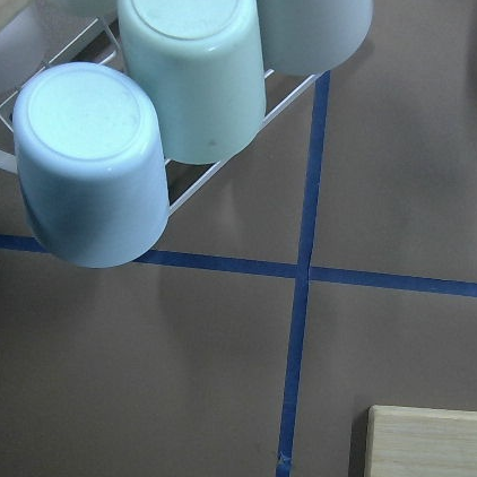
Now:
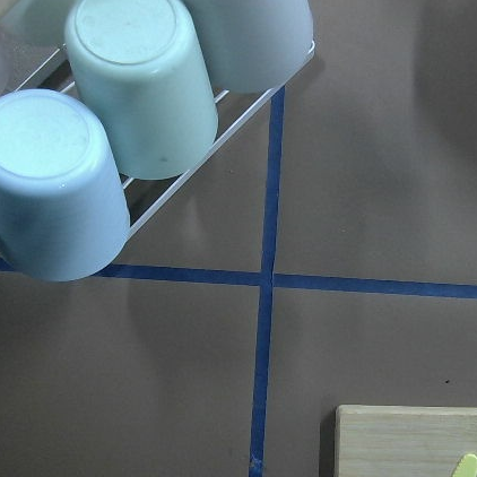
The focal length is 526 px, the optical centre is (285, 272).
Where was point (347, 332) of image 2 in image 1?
[384, 331]
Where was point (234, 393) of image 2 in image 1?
[264, 388]
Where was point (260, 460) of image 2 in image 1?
[288, 458]
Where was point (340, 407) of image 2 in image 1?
[374, 407]
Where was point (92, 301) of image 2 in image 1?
[121, 286]
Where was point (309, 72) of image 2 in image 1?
[356, 56]
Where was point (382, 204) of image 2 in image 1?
[427, 198]
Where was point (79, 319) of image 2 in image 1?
[107, 304]
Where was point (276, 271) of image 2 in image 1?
[313, 264]
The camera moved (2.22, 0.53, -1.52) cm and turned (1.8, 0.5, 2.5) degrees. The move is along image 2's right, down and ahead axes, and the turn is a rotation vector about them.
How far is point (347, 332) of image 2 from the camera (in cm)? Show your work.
In image 1: (384, 331)
Lens distortion: small
Corrected for the turn = (384, 331) rotated by (-1.8, -0.5, -2.5) degrees = (382, 343)
Shift in x = 382 - 347 = 35 px
Pixels from centre = 382 - 285 = 97 px
Depth = (focal length * move right - pixels from centre * move ahead) / shift = (526 * 2.22 - 97 * (-1.52)) / 35 = (1167.72 - (-147.44)) / 35 = 1315.16 / 35 = 37.6 cm
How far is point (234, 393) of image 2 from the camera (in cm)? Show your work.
In image 1: (264, 388)
Lens distortion: small
Corrected for the turn = (264, 388) rotated by (-1.8, -0.5, -2.5) degrees = (265, 406)
Shift in x = 265 - 234 = 31 px
Pixels from centre = 265 - 285 = -20 px
Depth = (focal length * move right - pixels from centre * move ahead) / shift = (526 * 2.22 - (-20) * (-1.52)) / 31 = (1167.72 - 30.4) / 31 = 1137.32 / 31 = 36.7 cm
